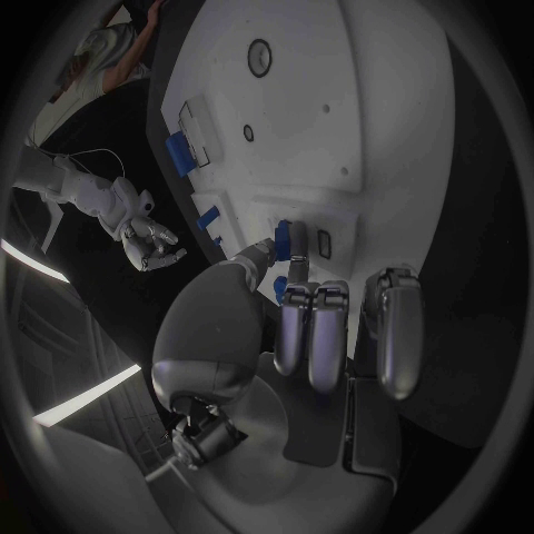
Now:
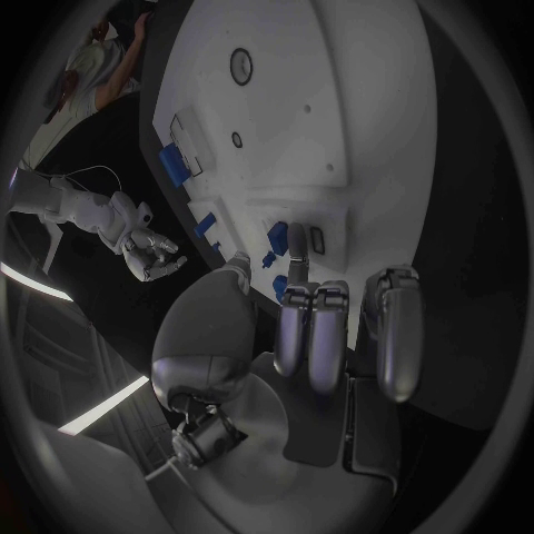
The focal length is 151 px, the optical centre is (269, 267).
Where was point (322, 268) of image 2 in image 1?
[326, 273]
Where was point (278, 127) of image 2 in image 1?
[294, 124]
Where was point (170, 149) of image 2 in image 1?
[177, 137]
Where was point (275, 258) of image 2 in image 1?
[278, 258]
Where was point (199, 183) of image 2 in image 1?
[205, 174]
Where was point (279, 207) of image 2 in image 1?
[287, 206]
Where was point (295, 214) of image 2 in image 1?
[303, 215]
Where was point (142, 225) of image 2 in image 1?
[143, 213]
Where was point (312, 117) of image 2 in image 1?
[329, 118]
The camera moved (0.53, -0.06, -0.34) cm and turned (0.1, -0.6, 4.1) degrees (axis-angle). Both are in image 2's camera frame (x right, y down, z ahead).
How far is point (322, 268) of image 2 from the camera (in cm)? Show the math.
Same point in image 1: (326, 273)
Lens distortion: small
Corrected for the turn = (326, 273) rotated by (-0.1, 0.6, -4.1) degrees = (328, 269)
Parallax in x = 328 - 322 = 6 px, too small to triangulate
Depth by eye ≈ 15.8 cm
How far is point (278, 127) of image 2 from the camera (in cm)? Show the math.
Same point in image 1: (294, 124)
Lens distortion: too large to triangulate
Depth by eye ≈ 8.3 cm
